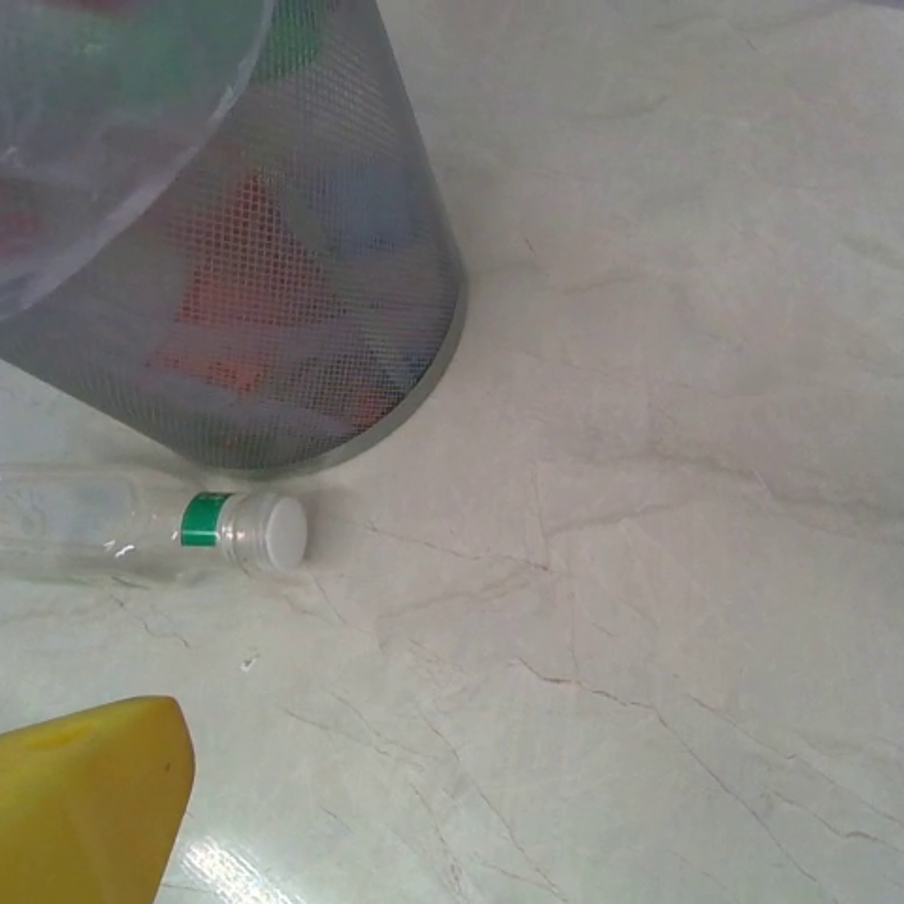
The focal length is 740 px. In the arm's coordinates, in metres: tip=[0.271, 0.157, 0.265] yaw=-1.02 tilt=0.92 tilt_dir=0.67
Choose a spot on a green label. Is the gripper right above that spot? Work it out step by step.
Green label: at (198, 532)
Where the gripper would land: (641, 787)
Gap right in the image ≈ -0.205 m
Gap up in the image ≈ 0.114 m
Image right, in the arm's axes = (cos(yaw), sin(yaw)) = (cos(-1.02), sin(-1.02)) = (0.523, -0.852)
Image up, in the arm's axes = (-sin(yaw), cos(yaw)) = (0.852, 0.523)
Move = gap right * image right + gap up * image up = -0.205 * (0.523, -0.852) + 0.114 * (0.852, 0.523) = (-0.010, 0.234) m
New position = tip + move = (0.271, 0.157) + (-0.010, 0.234) = (0.261, 0.391) m
Length of the move = sqrt((-0.010)^2 + 0.234^2) = 0.234 m
Lined up (within 0.02 m)? 0.234 >= 0.02, so no
